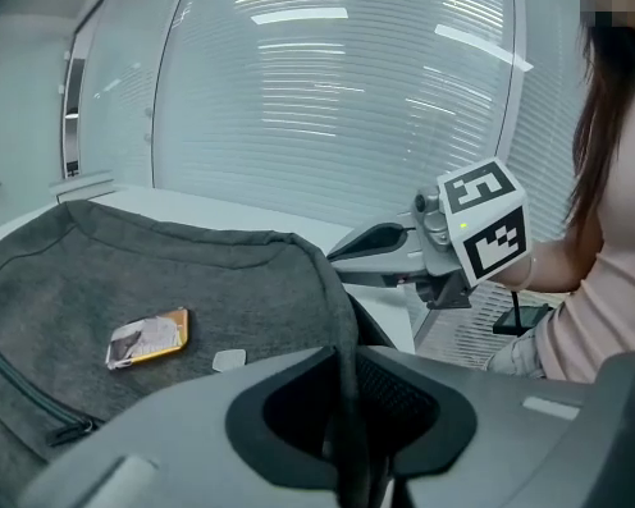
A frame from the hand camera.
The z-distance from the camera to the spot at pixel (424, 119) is 35.9 cm.
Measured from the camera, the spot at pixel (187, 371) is 10.6 cm away.
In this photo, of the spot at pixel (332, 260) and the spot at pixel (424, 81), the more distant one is the spot at pixel (424, 81).
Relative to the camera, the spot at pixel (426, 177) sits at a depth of 41.3 cm.
